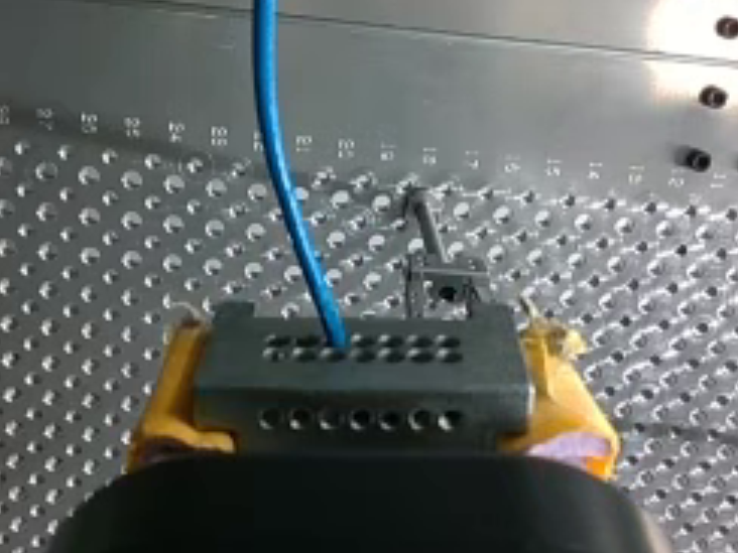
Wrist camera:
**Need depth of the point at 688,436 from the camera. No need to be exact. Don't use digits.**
Five hundred seven millimetres.

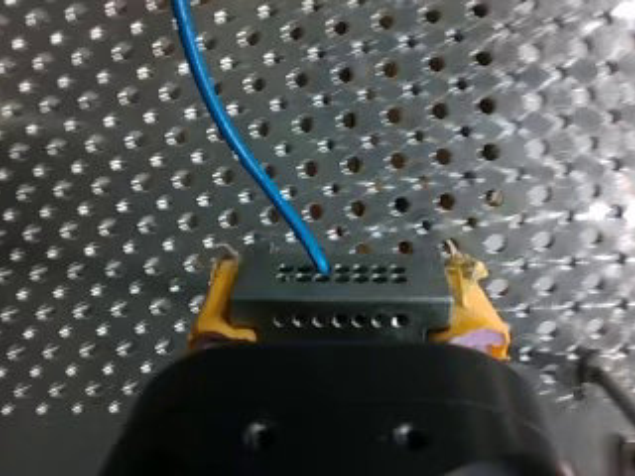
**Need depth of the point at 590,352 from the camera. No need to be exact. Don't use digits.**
Two hundred sixty-eight millimetres.

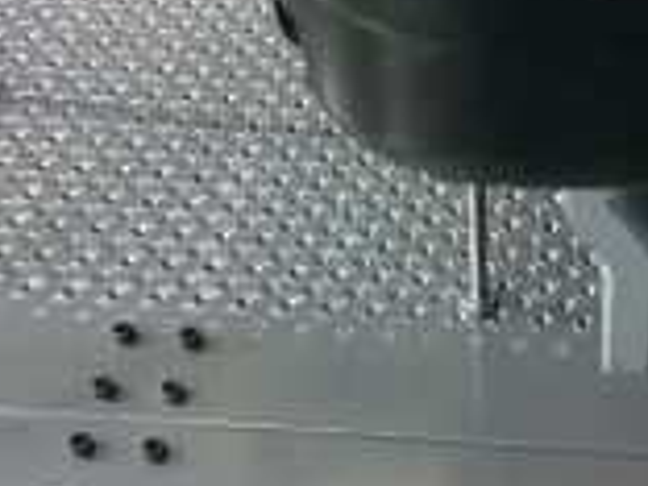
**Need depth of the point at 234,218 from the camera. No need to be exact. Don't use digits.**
Six hundred forty-four millimetres.

